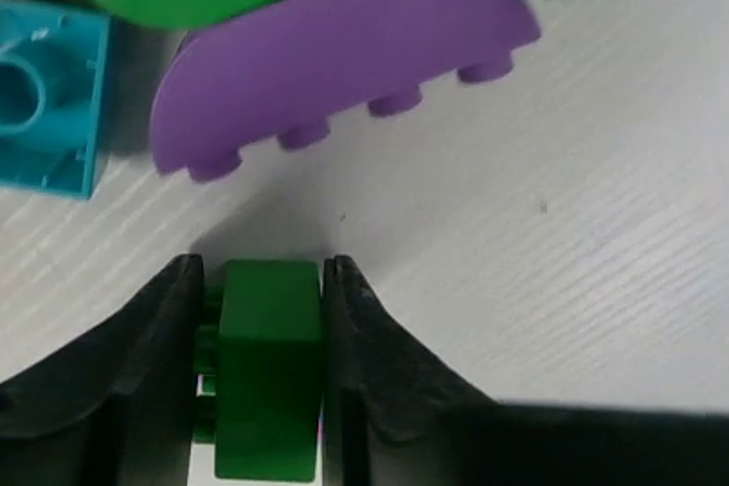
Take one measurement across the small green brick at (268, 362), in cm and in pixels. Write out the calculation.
Physical span ≈ 4.1 cm
Edge pixels: (264, 478), (273, 259)
Span in the image = sqrt((273 - 264)^2 + (478 - 259)^2) = 219 px
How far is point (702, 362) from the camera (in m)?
0.167
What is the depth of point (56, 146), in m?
0.126
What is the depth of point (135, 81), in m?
0.134
